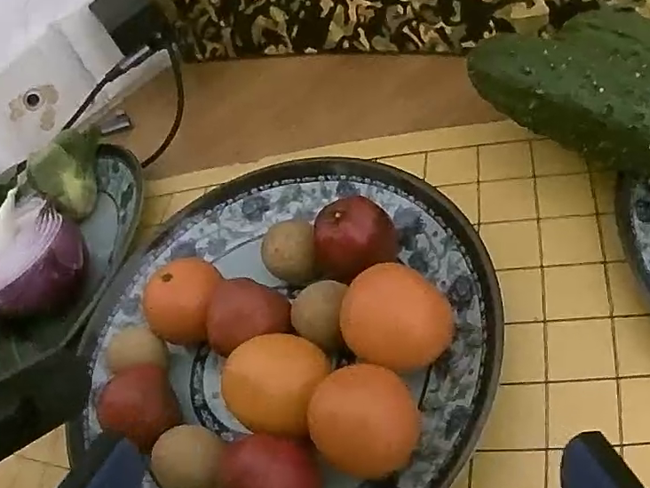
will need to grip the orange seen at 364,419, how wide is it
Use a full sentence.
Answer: For the orange seen at 364,419, the width is 31 millimeters.
